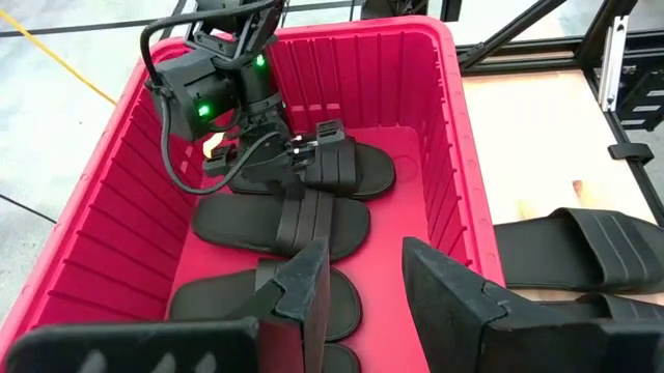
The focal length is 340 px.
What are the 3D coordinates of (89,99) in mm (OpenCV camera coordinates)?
(-1664, -613, 2255)

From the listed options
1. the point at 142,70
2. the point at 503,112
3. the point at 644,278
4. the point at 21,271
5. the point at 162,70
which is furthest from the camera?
the point at 21,271

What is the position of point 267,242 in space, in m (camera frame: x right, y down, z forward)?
(-0.099, 0.078, 0.493)

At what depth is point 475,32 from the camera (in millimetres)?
720

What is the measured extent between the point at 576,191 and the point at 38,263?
702mm

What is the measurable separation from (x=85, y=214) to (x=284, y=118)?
0.25m

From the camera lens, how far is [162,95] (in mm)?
319

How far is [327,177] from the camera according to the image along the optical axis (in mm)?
501

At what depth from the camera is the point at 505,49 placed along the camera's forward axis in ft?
2.23

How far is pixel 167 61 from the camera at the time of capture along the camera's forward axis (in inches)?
12.49

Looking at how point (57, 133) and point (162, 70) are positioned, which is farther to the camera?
point (57, 133)

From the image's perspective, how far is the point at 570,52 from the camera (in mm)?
666

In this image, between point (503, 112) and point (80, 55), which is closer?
point (503, 112)

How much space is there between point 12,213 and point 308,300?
249.9 centimetres

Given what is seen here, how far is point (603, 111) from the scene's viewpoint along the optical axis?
0.59 meters

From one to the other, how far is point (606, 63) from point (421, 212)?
1.447 ft

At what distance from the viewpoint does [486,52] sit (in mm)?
637

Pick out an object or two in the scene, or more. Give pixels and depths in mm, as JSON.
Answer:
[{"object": "slide", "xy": [219, 294], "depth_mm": 469}]
